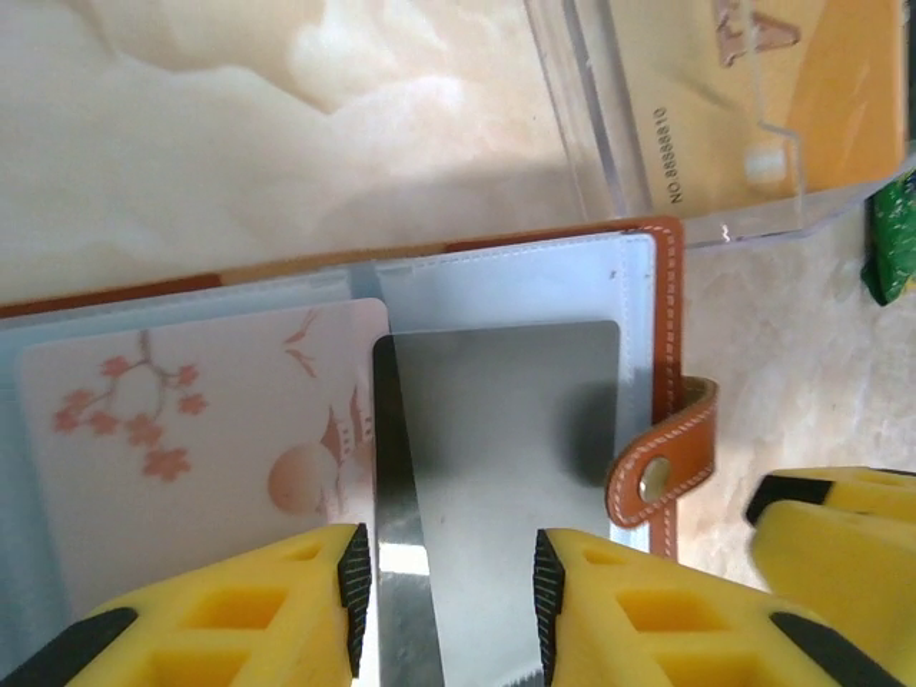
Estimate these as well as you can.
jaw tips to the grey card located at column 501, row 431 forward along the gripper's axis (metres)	0.025
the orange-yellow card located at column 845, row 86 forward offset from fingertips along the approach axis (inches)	2.5
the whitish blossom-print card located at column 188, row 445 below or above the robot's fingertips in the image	above
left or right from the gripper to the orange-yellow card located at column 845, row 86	right
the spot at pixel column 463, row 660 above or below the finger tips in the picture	below
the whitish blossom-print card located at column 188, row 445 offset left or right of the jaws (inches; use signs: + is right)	-1.6
